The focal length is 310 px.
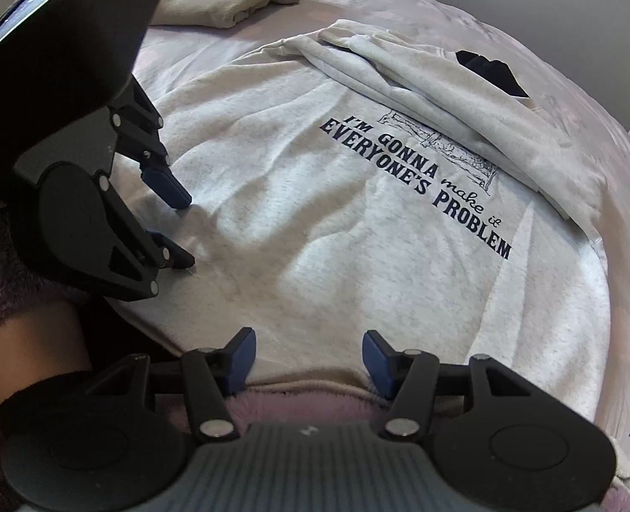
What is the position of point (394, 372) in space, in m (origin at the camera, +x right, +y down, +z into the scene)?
(0.025, 0.036, 0.091)

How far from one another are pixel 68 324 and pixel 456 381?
0.638 ft

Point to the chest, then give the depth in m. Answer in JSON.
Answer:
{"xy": [415, 162], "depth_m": 0.285}

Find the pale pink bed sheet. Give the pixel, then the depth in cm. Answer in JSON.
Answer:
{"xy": [421, 7], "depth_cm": 66.9}

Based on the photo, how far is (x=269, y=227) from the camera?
8.82 inches

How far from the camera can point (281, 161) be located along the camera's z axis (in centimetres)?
26.4

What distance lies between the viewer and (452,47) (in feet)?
1.665

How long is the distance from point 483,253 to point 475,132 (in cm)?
15.0

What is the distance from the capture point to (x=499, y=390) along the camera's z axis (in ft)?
0.233

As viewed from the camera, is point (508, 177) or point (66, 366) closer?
point (66, 366)

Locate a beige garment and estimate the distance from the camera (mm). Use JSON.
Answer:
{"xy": [231, 3], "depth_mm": 369}

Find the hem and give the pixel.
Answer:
(308,376)

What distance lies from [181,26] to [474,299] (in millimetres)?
605

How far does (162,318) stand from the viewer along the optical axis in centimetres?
18.2

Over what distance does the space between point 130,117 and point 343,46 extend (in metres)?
0.320

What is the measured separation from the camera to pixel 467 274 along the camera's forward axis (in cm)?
23.0

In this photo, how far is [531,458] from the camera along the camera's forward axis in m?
0.039

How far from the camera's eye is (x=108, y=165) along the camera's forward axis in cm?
12.0

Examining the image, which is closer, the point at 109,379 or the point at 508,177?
the point at 109,379

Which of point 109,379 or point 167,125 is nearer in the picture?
point 109,379

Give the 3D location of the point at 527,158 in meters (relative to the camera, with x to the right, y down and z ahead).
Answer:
(0.223, -0.103, 0.266)
